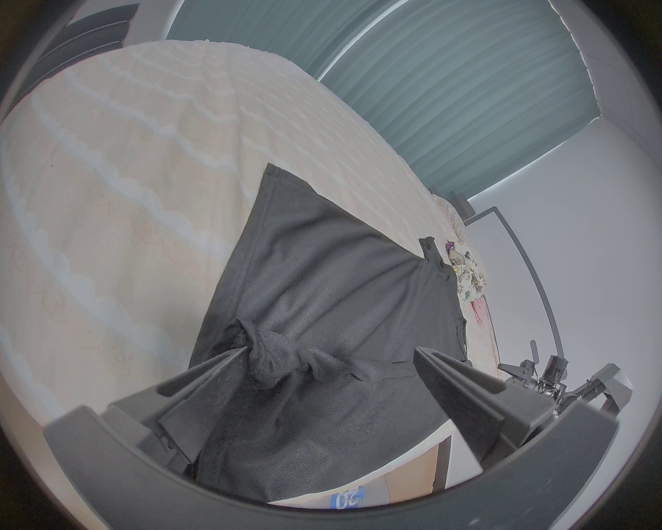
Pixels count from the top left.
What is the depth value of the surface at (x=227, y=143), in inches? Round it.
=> 6 inches
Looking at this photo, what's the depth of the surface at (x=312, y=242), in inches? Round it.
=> 7 inches
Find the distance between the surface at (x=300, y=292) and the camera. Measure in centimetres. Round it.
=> 14 centimetres
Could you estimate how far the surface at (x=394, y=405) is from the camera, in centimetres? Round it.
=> 15 centimetres
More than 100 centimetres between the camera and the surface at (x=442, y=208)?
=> yes
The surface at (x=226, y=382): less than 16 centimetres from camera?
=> yes
